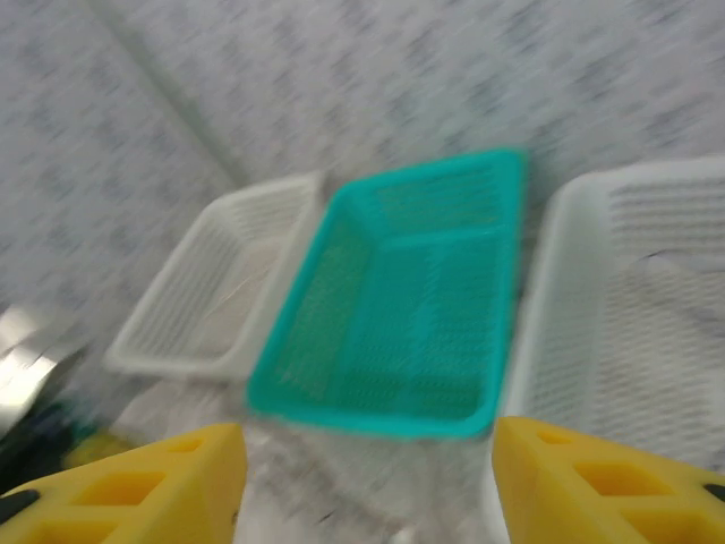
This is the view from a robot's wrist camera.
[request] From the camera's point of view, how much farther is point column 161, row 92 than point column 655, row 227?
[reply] 13.1 in
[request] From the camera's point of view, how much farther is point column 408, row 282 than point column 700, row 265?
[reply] 6.8 in
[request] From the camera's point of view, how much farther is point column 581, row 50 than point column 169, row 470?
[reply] 13.7 in
